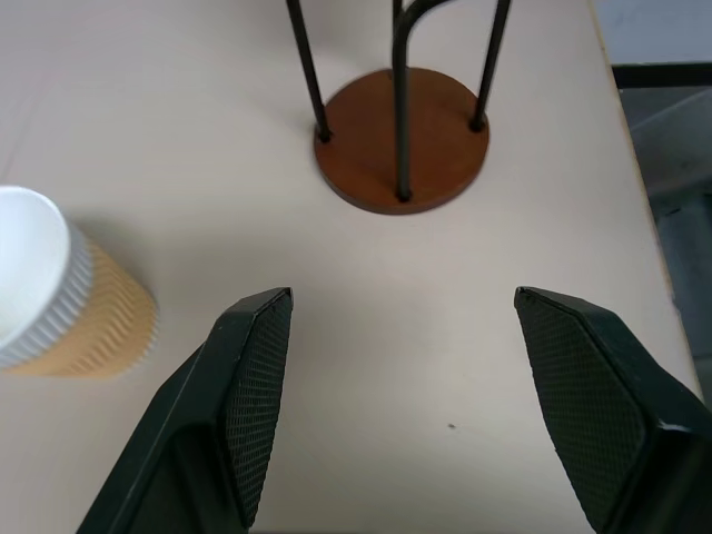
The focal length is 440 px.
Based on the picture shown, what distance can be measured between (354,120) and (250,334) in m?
0.212

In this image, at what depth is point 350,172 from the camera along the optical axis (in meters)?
0.248

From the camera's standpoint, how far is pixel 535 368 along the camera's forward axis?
95 millimetres

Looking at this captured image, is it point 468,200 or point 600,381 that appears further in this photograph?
point 468,200

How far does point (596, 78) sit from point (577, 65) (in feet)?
0.047

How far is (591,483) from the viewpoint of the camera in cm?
7.1

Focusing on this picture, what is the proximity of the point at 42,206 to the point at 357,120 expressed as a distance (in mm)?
167

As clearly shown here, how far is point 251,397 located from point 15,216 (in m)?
0.158

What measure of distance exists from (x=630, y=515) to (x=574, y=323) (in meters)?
0.030

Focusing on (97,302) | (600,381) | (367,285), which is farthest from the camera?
(367,285)

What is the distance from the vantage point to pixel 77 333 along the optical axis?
16.6 centimetres

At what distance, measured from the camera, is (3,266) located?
17.7 centimetres

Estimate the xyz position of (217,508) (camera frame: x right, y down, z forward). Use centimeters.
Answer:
(-2.1, 3.6, 6.5)

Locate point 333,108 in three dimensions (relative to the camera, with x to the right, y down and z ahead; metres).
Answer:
(-0.014, -0.098, 0.266)

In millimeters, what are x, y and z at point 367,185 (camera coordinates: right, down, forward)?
(7, -46, 244)

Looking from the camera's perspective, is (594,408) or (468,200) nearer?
(594,408)

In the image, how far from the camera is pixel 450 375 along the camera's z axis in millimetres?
207

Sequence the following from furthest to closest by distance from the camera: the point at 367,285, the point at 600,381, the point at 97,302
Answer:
the point at 367,285 → the point at 97,302 → the point at 600,381

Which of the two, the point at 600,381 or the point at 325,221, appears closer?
the point at 600,381

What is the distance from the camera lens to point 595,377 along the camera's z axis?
2.73 inches

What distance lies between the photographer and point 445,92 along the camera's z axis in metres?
0.261

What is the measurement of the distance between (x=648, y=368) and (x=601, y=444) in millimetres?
14

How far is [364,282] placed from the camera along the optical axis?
229 mm
